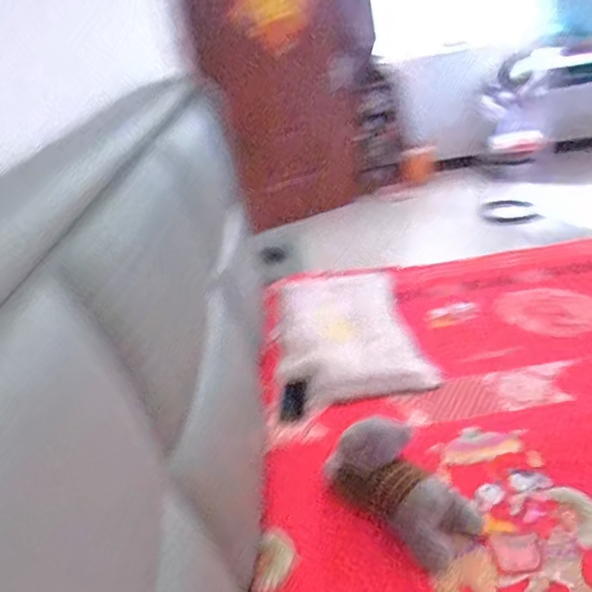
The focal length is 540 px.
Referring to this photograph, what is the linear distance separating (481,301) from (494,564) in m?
0.92

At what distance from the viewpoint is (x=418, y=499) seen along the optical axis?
1.05 m

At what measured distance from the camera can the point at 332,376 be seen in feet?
4.66

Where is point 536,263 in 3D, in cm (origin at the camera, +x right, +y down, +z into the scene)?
(81.0, -10.8, 183.0)

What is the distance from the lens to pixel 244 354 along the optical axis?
4.516 feet

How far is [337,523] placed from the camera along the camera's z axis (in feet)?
3.26

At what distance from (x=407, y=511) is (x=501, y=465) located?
244mm

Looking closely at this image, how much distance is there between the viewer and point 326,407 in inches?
55.04

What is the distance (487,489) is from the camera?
108.6cm

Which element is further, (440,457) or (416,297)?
(416,297)

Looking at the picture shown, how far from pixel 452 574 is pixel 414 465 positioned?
212mm

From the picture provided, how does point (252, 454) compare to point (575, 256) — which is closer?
point (252, 454)

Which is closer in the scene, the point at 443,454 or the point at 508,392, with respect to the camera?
the point at 443,454

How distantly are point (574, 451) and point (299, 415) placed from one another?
63.0 centimetres

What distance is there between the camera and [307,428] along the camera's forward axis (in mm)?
1314

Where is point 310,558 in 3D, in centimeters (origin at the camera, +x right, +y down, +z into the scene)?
(2.5, 45.9, 95.4)

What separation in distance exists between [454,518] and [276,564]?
343mm

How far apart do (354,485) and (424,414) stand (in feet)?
1.07

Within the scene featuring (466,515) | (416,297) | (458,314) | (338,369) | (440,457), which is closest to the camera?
(466,515)

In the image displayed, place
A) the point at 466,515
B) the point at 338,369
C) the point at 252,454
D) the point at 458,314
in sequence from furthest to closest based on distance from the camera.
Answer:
the point at 458,314 > the point at 338,369 > the point at 252,454 > the point at 466,515

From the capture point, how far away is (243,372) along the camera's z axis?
1.36 m

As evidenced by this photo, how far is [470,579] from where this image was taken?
94.1 centimetres

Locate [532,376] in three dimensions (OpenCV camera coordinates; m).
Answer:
(0.589, 0.199, 1.357)
